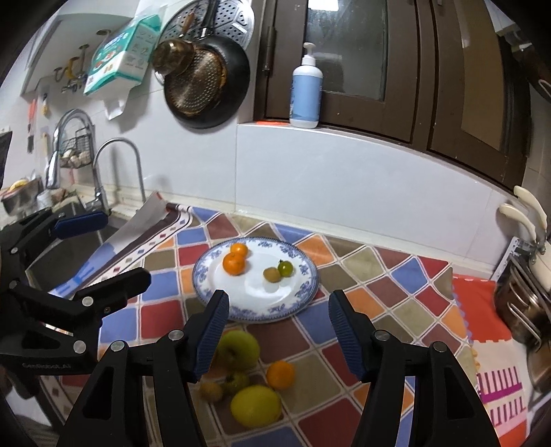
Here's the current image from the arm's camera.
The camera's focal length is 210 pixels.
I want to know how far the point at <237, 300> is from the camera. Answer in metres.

Around 0.317 metres.

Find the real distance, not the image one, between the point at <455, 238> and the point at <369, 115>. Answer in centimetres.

approx 33.9 centimetres

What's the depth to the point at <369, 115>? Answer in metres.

Roughly 0.373 metres.

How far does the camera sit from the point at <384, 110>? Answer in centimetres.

Its depth is about 35.6 centimetres.

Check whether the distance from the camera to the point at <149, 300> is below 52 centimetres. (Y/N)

Y

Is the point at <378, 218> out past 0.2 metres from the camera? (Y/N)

Y

